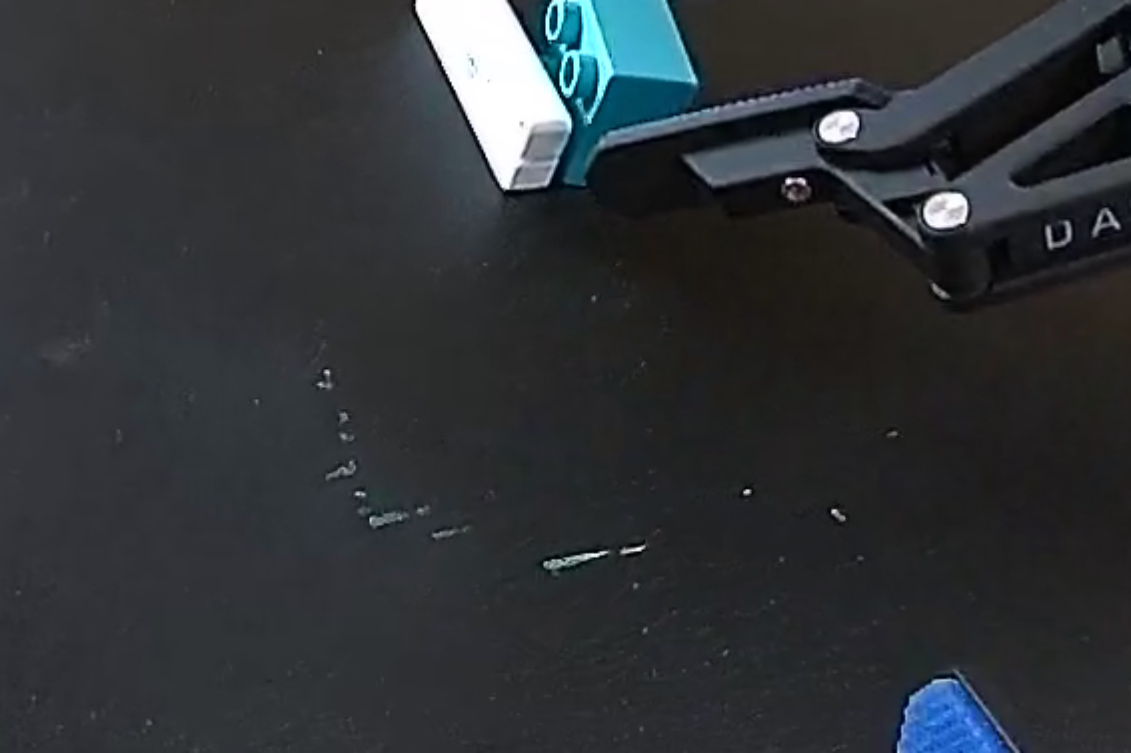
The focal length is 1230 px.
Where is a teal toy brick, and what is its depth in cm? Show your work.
Pixel: (618, 58)
Opposite edges: (553, 81), (692, 65)
Size in the image = √((692 − 553)² + (81 − 65)²) = 140 px
Real size ≈ 2.7 cm
Depth = focal length × real size ÷ size in the image = 1230 × 2.7 ÷ 140 = 23.7 cm
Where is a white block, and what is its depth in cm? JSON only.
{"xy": [464, 12], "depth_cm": 24.6}
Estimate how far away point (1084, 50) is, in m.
0.172
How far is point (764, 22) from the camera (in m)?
0.300
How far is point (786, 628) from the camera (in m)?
0.199
